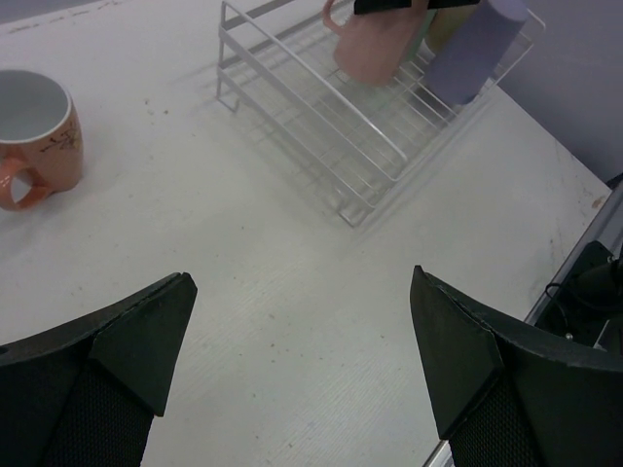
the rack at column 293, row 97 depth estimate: 0.399 m
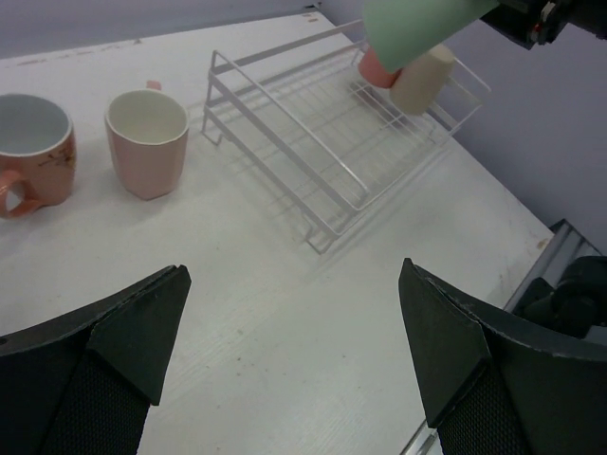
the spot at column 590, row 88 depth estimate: 0.612 m
